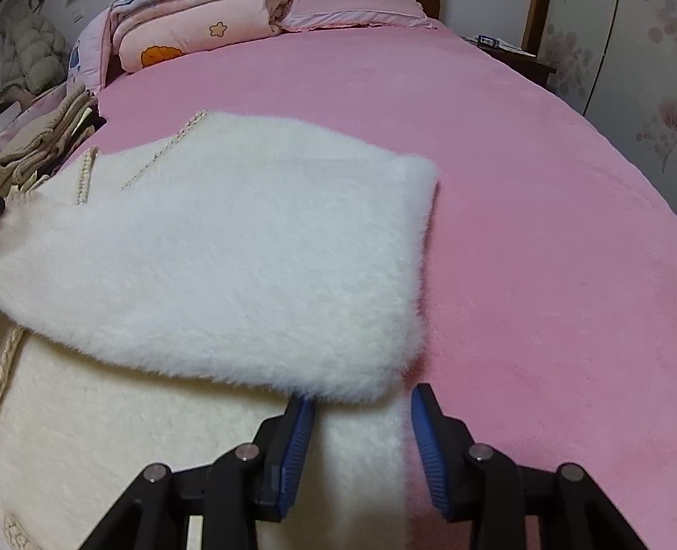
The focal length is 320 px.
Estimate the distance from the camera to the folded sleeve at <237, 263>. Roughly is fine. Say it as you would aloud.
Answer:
fourteen centimetres
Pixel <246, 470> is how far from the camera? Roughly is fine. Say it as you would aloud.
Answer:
seven centimetres
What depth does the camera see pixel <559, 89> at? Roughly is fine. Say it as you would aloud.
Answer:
one hundred five centimetres
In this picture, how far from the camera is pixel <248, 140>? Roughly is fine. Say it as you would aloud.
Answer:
twenty-four centimetres
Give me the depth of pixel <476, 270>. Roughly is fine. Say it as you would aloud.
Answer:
sixteen centimetres
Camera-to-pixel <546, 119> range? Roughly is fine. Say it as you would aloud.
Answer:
thirty-four centimetres
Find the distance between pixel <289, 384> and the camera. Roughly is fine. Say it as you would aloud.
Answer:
ten centimetres
